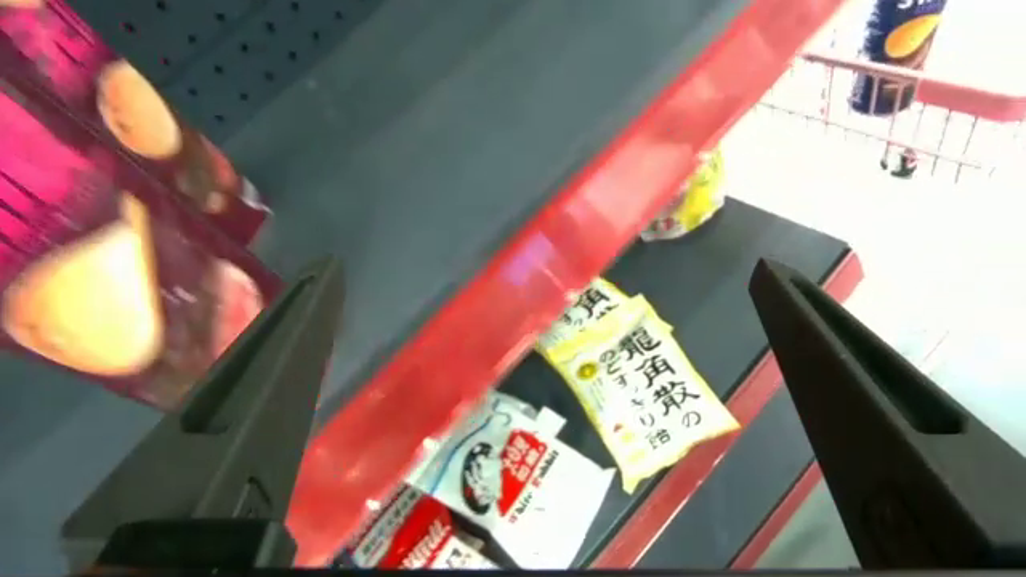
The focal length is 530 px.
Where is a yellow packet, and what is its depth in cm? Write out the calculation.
Pixel: (658, 411)
Endpoints: (605, 330), (681, 456)
Apparent size = √((681 - 605)² + (456 - 330)²) = 147 px
True size ≈ 16.8 cm
Depth = focal length × true size / apparent size = 530 × 16.8 / 147 = 60.6 cm
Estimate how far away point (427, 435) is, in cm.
22.5
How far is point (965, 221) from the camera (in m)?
1.060
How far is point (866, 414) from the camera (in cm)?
8.6
